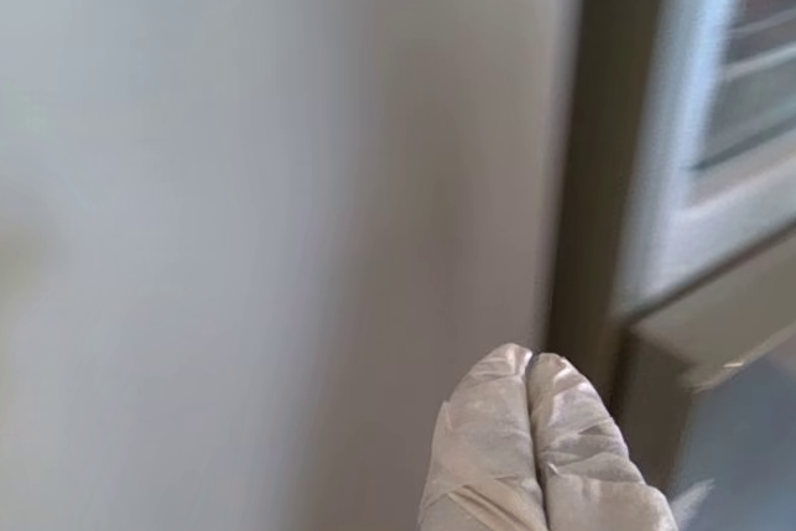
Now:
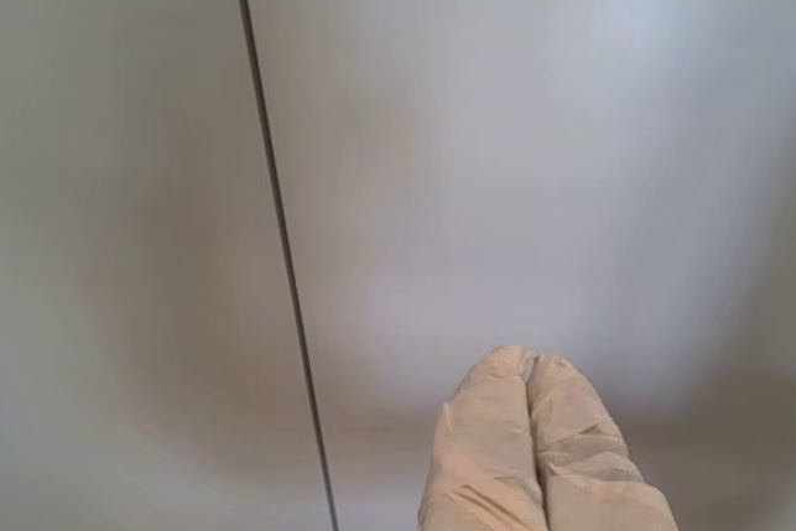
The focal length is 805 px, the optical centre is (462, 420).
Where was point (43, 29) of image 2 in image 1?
out of view
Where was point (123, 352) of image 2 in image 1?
out of view
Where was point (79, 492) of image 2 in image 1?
out of view
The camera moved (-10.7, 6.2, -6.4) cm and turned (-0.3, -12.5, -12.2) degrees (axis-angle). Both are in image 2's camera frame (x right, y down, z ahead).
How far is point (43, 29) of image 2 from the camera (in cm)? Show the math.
Match in image 1: out of view, so can't triangulate
Estimated depth ≈ 38.4 cm
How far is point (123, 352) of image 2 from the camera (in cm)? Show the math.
Match in image 1: out of view, so can't triangulate
Estimated depth ≈ 53.8 cm
